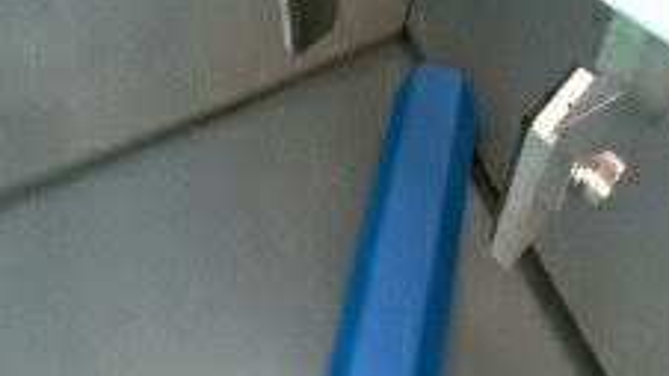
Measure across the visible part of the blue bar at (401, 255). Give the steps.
Actual size ≈ 4.5 cm
Edges: (359, 250), (453, 263)
Size in pixels = √((453 − 359)² + (263 − 250)²) = 95 px
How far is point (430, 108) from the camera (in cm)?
25.0
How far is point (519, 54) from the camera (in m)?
0.271
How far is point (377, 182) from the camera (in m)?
0.246
